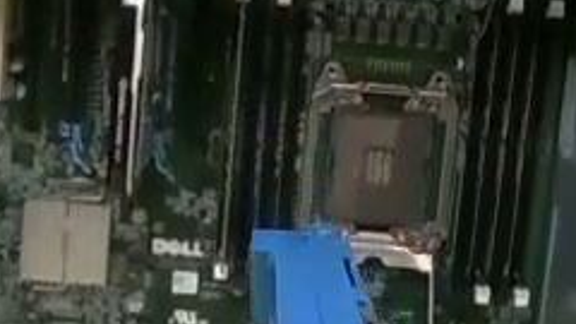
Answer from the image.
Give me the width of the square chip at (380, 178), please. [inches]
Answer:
1.9 in
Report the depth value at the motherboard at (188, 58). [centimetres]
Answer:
48.7 cm
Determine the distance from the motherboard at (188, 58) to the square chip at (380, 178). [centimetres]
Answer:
11.7 cm
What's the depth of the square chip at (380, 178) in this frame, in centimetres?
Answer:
49.7 cm
